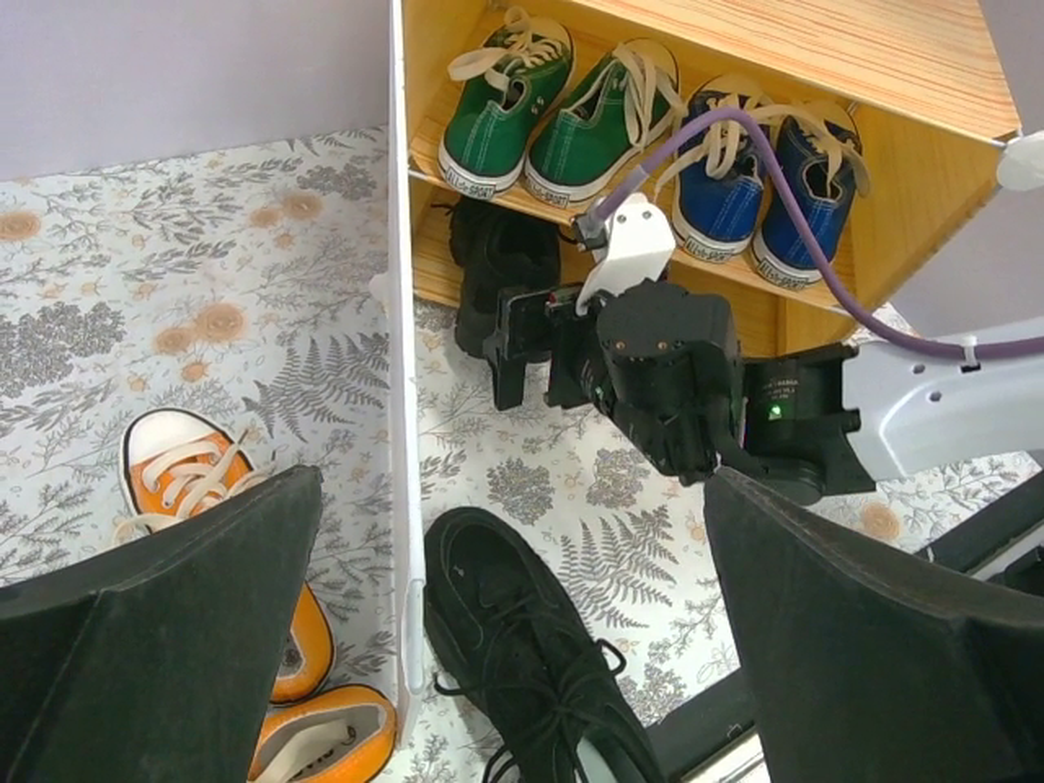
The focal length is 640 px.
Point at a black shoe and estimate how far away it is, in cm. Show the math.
Position in the image: (506, 248)
Opposite edges: (464, 278), (558, 278)
Apparent size = 558 - 464 = 94 px
Physical size ≈ 8.4 cm
Depth = focal length × physical size / apparent size = 640 × 8.4 / 94 = 57.2 cm
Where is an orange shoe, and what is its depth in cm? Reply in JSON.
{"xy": [335, 738], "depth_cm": 39.5}
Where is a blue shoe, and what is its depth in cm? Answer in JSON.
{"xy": [818, 145], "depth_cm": 50.3}
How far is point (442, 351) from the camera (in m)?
0.611
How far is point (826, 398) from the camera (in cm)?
33.6
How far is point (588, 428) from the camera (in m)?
0.597
